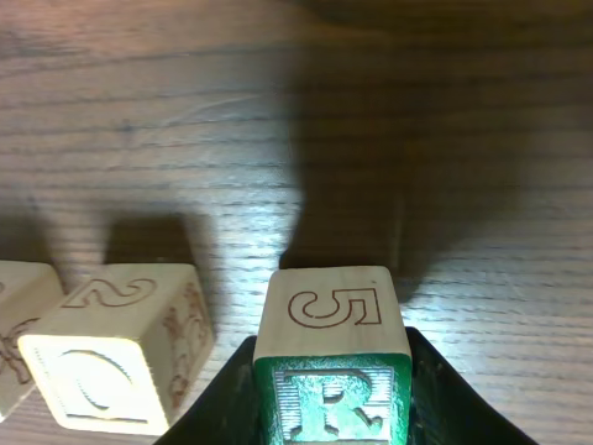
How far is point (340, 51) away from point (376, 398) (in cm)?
7.0

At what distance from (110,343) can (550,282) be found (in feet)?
0.332

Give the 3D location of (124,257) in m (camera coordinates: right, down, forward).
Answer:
(-0.048, 0.010, 0.115)

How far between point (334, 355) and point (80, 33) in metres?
0.087

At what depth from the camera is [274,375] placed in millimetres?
79

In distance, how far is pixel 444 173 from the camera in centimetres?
8.7

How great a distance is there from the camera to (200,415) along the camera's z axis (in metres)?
0.064

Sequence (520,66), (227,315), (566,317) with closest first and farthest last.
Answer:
(520,66), (566,317), (227,315)

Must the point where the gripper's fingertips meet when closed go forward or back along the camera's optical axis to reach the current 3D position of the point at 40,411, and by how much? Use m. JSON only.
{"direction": "forward", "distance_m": 0.060}

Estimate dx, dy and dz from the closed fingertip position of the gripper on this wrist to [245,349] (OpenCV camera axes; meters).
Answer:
(-0.017, -0.008, -0.009)

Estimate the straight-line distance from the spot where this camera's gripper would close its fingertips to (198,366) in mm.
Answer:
36

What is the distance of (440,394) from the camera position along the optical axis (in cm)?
6.4

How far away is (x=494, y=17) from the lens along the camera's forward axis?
73mm

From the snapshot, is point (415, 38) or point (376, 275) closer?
point (415, 38)

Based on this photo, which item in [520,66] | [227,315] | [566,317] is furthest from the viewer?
[227,315]

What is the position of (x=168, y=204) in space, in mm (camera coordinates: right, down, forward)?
(-32, -5, 105)

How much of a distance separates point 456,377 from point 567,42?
0.066 meters

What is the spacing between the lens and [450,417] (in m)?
0.059

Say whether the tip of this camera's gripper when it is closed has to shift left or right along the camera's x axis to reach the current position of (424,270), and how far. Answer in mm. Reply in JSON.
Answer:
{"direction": "right", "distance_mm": 26}

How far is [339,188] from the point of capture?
94 millimetres

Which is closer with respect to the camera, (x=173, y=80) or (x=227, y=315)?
(x=173, y=80)

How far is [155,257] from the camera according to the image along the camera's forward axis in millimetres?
113

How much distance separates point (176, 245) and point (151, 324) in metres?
0.025

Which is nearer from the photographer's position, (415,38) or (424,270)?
(415,38)

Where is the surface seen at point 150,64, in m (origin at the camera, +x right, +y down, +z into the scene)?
(-0.032, -0.035, 0.090)

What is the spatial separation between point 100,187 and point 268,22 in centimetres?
6.0

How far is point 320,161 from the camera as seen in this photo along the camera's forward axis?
92 mm
